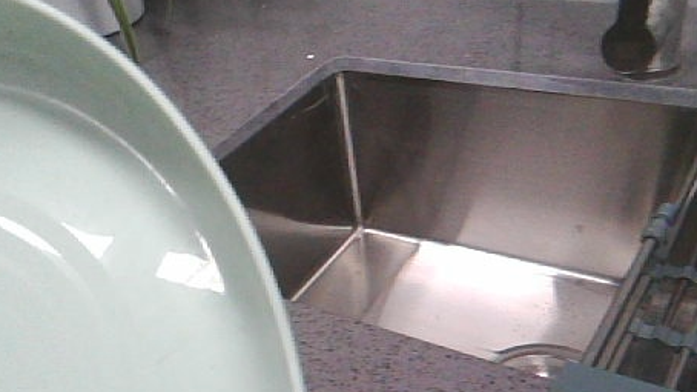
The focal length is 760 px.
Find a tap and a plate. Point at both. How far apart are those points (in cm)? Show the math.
Tap: at (640, 46), depth ≈ 63.0 cm
Plate: at (60, 366), depth ≈ 15.3 cm
Gap across the image ≈ 39.4 cm
Depth gap = 63.0 - 15.3 = 47.7 cm
Total distance = sqrt(gap across the image^2 + depth gap^2) = sqrt(39.4^2 + 47.7^2) = 61.9 cm
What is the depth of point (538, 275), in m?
0.805
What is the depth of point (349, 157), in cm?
86.0
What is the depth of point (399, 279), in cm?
85.2
